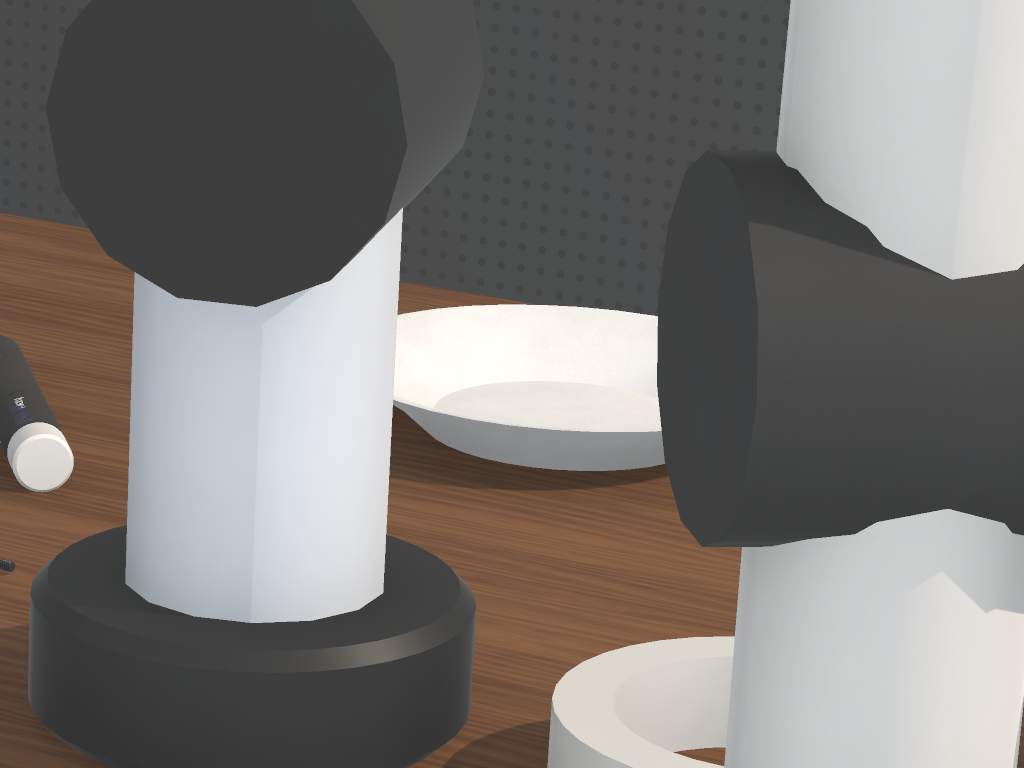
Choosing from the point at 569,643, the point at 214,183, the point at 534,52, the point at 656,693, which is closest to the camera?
the point at 214,183

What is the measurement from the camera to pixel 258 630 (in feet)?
2.670

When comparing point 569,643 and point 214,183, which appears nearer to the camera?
point 214,183

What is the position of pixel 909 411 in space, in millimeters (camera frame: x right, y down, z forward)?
(73, 5, 633)

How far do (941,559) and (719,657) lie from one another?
0.200 metres

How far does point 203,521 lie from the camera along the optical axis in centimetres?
81.4

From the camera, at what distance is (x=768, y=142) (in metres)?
1.495

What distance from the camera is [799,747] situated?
2.193 feet

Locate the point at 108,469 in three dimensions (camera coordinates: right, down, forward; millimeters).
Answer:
(-122, 26, 1045)

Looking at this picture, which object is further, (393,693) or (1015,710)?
(393,693)

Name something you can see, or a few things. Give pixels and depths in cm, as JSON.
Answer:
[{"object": "plate", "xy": [534, 384], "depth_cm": 115.0}]

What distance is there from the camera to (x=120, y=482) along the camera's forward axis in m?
1.033

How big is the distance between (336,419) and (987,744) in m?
0.205

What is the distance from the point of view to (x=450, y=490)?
1045 millimetres

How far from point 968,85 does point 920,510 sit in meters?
0.082

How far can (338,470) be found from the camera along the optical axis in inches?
32.14

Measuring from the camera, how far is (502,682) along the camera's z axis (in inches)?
34.99

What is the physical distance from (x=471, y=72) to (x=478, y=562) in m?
0.190
